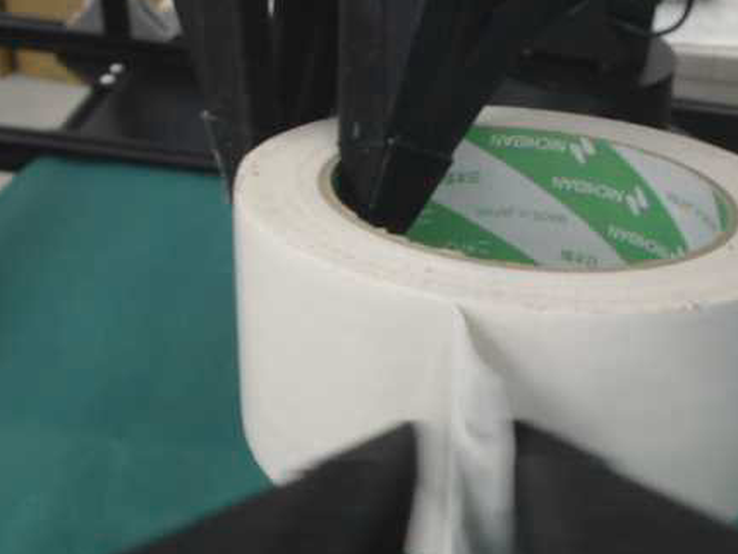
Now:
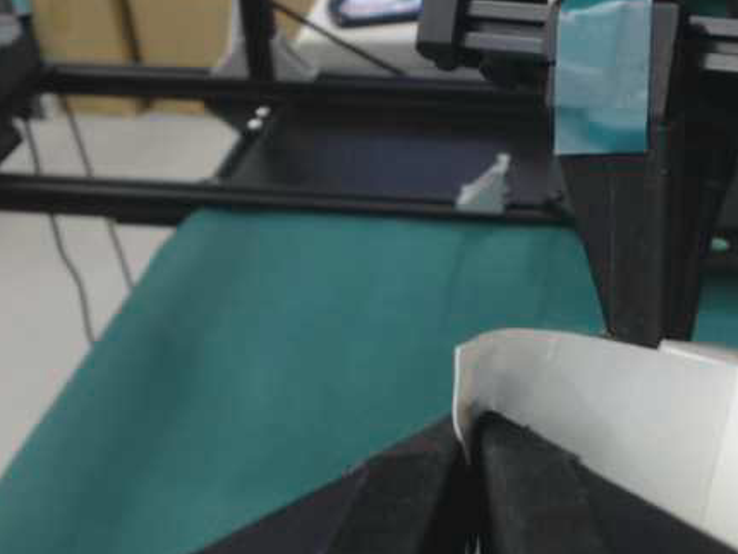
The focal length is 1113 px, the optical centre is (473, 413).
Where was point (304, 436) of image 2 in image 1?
[130, 373]
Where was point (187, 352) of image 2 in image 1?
[20, 289]
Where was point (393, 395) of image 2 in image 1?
[221, 341]
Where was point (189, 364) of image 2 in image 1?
[21, 300]
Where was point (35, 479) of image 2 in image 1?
out of view
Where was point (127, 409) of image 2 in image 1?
out of view
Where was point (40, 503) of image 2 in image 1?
out of view
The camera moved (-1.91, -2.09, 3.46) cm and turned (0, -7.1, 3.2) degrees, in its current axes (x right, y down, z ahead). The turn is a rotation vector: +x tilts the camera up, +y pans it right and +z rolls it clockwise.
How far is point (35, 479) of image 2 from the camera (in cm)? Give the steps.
Match in image 1: out of view, so can't triangulate
Depth ≈ 45.0 cm
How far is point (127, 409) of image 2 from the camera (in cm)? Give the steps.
Match in image 1: out of view, so can't triangulate
Depth ≈ 48.4 cm
